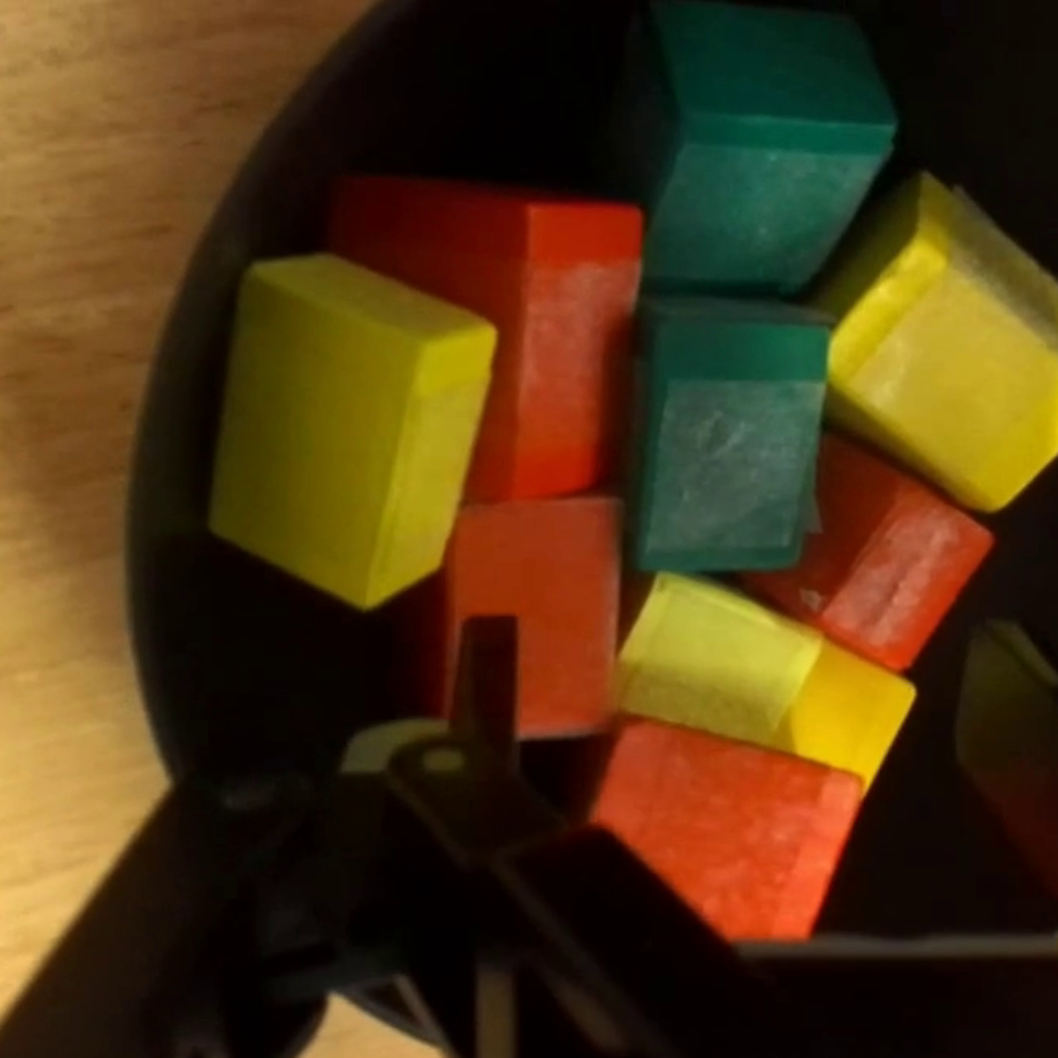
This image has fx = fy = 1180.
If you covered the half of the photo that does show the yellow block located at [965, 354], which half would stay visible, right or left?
Left.
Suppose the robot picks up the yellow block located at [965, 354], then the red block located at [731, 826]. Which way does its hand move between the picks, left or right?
Left.
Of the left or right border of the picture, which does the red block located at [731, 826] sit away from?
Left.
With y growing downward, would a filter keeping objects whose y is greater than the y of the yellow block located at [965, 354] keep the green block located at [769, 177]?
No.
